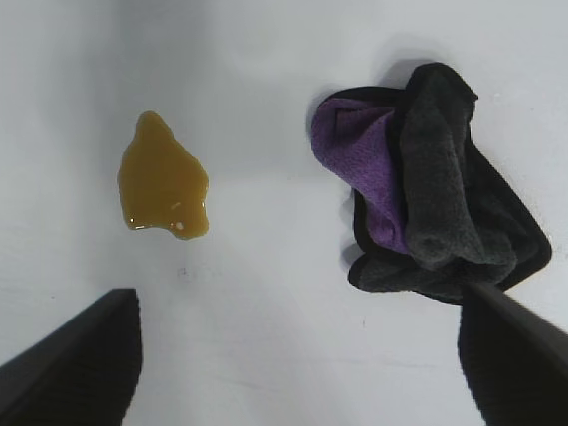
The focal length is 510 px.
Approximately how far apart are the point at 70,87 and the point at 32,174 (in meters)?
0.06

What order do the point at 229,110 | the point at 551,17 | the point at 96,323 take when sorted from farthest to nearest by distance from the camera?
1. the point at 229,110
2. the point at 551,17
3. the point at 96,323

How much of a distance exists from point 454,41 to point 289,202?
0.401 feet

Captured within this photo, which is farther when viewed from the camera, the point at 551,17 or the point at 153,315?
the point at 153,315

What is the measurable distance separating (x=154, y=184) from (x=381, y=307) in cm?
15.3

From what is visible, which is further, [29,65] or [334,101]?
[29,65]

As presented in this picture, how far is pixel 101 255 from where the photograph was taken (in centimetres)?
33.4

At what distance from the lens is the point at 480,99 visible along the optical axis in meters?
0.26

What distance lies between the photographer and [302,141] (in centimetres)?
28.6

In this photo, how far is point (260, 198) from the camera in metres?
0.30

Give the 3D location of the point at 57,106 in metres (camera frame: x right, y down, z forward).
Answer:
(-0.142, -0.066, 0.321)

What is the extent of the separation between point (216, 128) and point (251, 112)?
2.3cm

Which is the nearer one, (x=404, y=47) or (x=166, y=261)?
(x=404, y=47)

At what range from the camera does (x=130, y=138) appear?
312 millimetres

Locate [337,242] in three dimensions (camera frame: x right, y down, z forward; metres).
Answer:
(0.031, 0.017, 0.292)

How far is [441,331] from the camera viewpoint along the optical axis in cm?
28.5

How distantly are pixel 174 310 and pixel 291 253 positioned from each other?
87mm

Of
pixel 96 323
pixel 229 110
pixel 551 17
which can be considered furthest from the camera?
pixel 229 110

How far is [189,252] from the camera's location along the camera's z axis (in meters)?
0.32

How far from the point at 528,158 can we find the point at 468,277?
0.07 meters

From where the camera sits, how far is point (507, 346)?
94 mm

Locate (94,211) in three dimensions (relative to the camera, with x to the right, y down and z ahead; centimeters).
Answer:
(-12.0, -0.1, 32.9)

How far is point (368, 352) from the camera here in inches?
11.74
